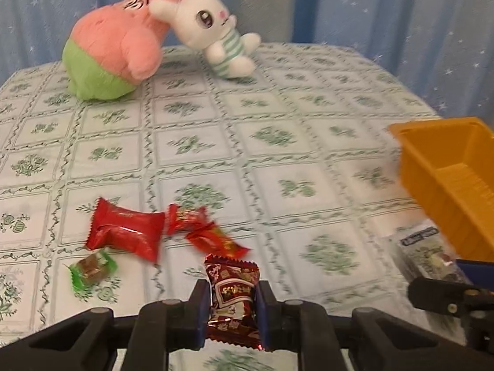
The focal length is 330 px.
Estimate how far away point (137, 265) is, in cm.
26.9
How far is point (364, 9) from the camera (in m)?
0.668
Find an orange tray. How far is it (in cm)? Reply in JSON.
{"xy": [481, 194], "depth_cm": 36.4}
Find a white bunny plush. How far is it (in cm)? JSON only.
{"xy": [200, 20], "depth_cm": 42.1}
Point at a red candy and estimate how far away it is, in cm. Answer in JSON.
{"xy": [178, 220], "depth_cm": 28.9}
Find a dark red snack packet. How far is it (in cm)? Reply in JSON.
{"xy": [127, 230], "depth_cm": 26.3}
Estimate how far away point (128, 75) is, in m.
0.408
